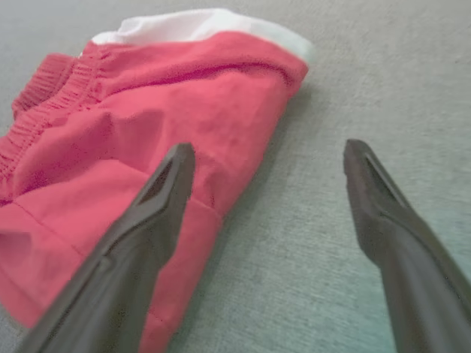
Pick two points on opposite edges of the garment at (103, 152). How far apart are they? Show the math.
Real size: about 15.9 cm
Endpoints: (19, 320), (174, 13)
Size in pixels = sqrt((174 - 19)^2 + (320 - 13)^2) = 344 px
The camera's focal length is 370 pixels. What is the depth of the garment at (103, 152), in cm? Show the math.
Depth = focal length * real size / size in pixels = 370 * 15.9 / 344 = 17.1 cm
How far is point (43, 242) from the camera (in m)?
0.135
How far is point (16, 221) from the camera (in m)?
0.148
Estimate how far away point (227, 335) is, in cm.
14.4
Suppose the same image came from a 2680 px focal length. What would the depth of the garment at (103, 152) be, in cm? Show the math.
Depth = focal length * real size / size in pixels = 2680 * 15.9 / 344 = 123.9 cm
